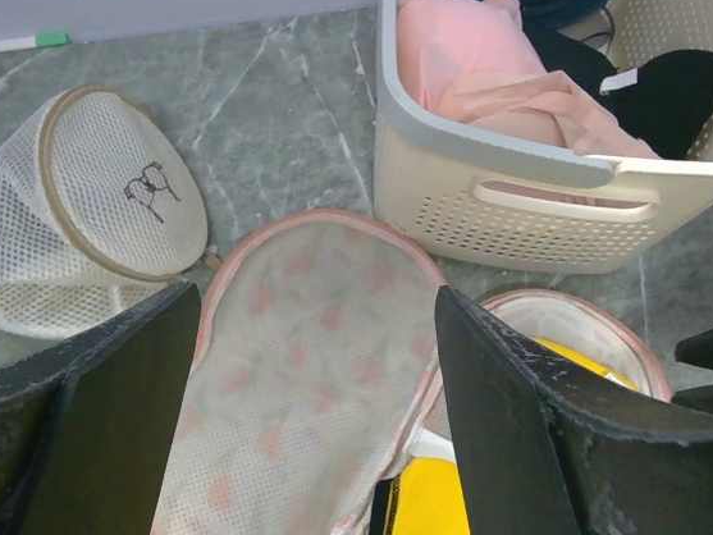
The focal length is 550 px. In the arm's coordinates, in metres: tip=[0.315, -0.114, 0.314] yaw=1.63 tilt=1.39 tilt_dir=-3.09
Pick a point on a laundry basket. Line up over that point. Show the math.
Laundry basket: at (458, 170)
Where the gripper would land: (313, 444)
Offset right in the image ≈ 0.089 m
Offset up in the image ≈ 0.149 m
Image right, in the arm's axes = (cos(yaw), sin(yaw)) = (cos(1.63), sin(1.63)) = (-0.059, 0.998)
Image up, in the arm's axes = (-sin(yaw), cos(yaw)) = (-0.998, -0.059)
Move = offset right × image right + offset up × image up = 0.089 × (-0.059, 0.998) + 0.149 × (-0.998, -0.059) = (-0.154, 0.080) m
Target = tip + move = (0.315, -0.114) + (-0.154, 0.080) = (0.161, -0.034) m
Distance to move = √((-0.154)² + 0.080²) = 0.174 m
Lined up already (within 0.02 m)? 0.174 ≥ 0.02, so no
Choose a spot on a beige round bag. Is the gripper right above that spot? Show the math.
Beige round bag: at (86, 231)
Where the gripper would land: (313, 444)
Offset right in the image ≈ -0.155 m
Offset up in the image ≈ 0.120 m
Image right, in the arm's axes = (cos(yaw), sin(yaw)) = (cos(1.63), sin(1.63)) = (-0.059, 0.998)
Image up, in the arm's axes = (-sin(yaw), cos(yaw)) = (-0.998, -0.059)
Move = offset right × image right + offset up × image up = -0.155 × (-0.059, 0.998) + 0.120 × (-0.998, -0.059) = (-0.111, -0.162) m
Target = tip + move = (0.315, -0.114) + (-0.111, -0.162) = (0.204, -0.276) m
Distance to move = √((-0.111)² + (-0.162)²) = 0.196 m
Lined up (within 0.02 m)? 0.196 ≥ 0.02, so no
